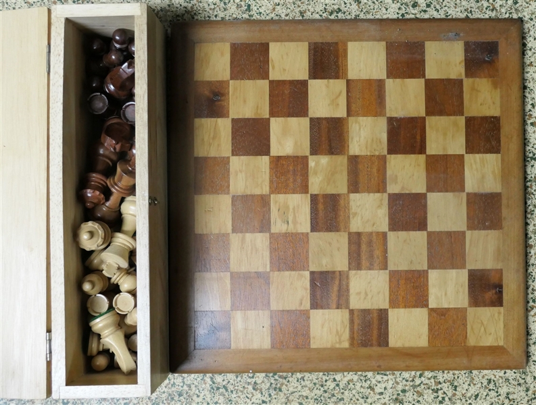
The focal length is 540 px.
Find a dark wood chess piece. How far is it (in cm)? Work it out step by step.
Location: (121, 80)
Opposite edges: (112, 95), (132, 59)
Size in the image = sqrt((132 - 112)^2 + (95 - 59)^2) = 41 px
Physical size ≈ 4.8 cm
Depth = focal length * physical size / size in the image = 540 * 4.8 / 41 = 63.2 cm
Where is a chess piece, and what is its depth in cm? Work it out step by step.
Location: (113, 338)
Opposite edges: (101, 314), (130, 370)
Size in the image = sqrt((130 - 101)^2 + (370 - 314)^2) = 63 px
Physical size ≈ 7.3 cm
Depth = focal length * physical size / size in the image = 540 * 7.3 / 63 = 62.6 cm
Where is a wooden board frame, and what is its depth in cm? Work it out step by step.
Location: (347, 354)
Opposite edges: (171, 200), (522, 198)
Size in the image = sqrt((522 - 171)^2 + (200 - 198)^2) = 351 px
Physical size ≈ 44.7 cm
Depth = focal length * physical size / size in the image = 540 * 44.7 / 351 = 68.8 cm
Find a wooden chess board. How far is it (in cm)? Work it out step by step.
Location: (354, 200)
Opposite edges: (286, 367), (424, 24)
Size in the image = sqrt((424 - 286)^2 + (367 - 24)^2) = 370 px
Physical size ≈ 47.1 cm
Depth = focal length * physical size / size in the image = 540 * 47.1 / 370 = 68.7 cm
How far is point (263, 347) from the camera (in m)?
0.690
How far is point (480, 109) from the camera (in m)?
0.694
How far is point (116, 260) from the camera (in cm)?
62.5
